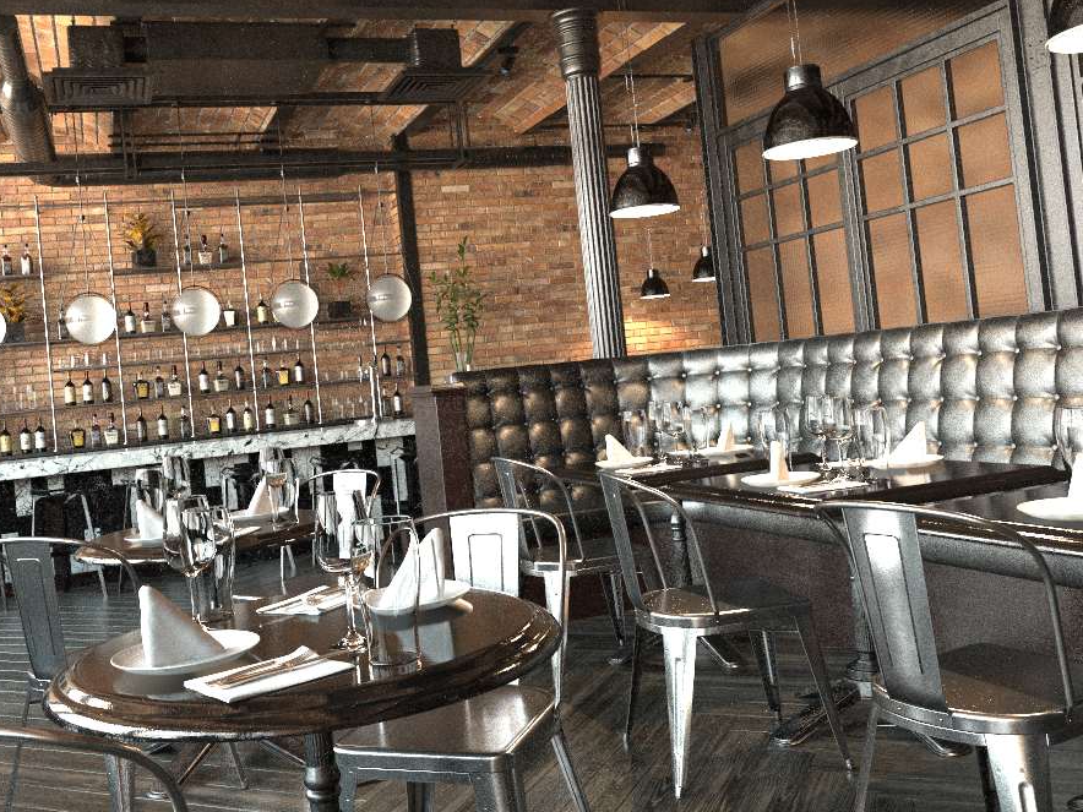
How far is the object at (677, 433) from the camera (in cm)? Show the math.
Edges: (673, 402), (677, 464)
Actual span ≈ 23.9 cm
Span in the image = √((677 - 673)² + (464 - 402)²) = 62 px
Focal length ≈ 1090 px
Depth = focal length · actual span / span in the image = 1090 · 23.9 / 62 = 420.2 cm
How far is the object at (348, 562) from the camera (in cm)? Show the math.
Edges: (350, 490), (350, 652)
Actual span ≈ 25.9 cm
Span in the image = 652 - 490 = 162 px
Depth = focal length · actual span / span in the image = 1090 · 25.9 / 162 = 174.3 cm
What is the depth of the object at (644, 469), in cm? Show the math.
Edges: (616, 473), (680, 465)
Actual span ≈ 24.5 cm
Span in the image = √((680 - 616)² + (473 - 465)²) = 64 px
Depth = focal length · actual span / span in the image = 1090 · 24.5 / 64 = 417.3 cm
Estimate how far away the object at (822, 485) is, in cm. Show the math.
Edges: (779, 491), (863, 481)
Actual span ≈ 24.5 cm
Span in the image = √((863 - 779)² + (491 - 481)²) = 85 px
Depth = focal length · actual span / span in the image = 1090 · 24.5 / 85 = 314.2 cm
